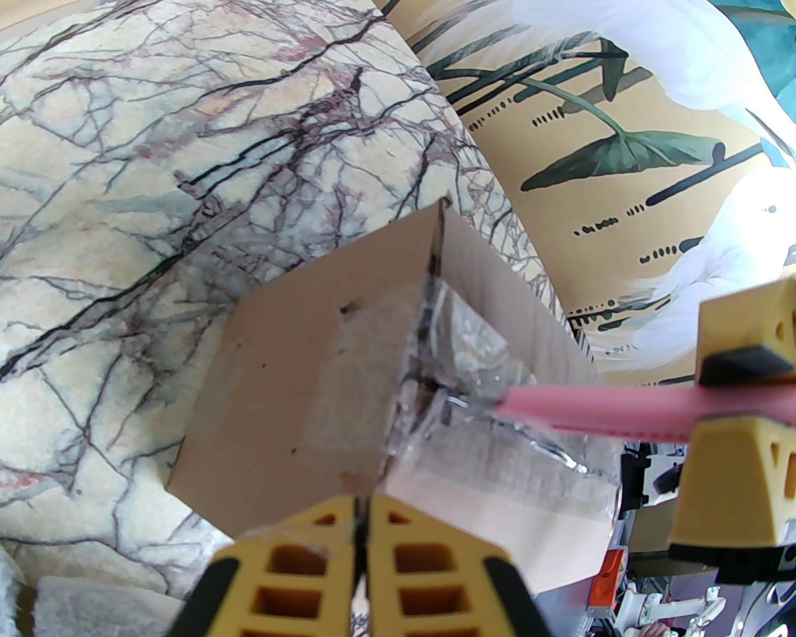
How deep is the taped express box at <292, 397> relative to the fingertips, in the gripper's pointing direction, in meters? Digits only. 0.050
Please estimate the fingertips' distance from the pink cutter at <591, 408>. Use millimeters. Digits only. 63
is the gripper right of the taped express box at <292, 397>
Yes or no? yes
